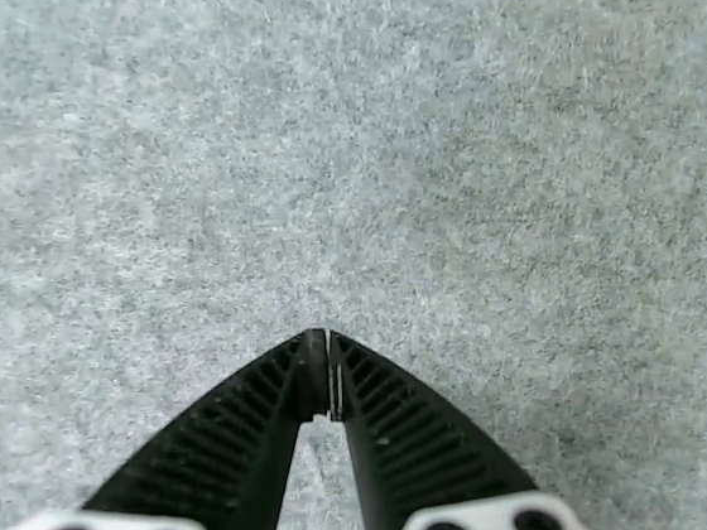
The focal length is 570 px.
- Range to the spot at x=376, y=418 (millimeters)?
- About 100 millimeters.
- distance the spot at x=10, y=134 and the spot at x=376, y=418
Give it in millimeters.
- Close to 135 millimeters.
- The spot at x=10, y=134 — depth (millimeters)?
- 162 millimeters from the camera.
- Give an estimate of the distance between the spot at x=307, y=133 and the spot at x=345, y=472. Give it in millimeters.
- Close to 103 millimeters.
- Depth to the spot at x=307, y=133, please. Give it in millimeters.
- Looks like 164 millimeters.
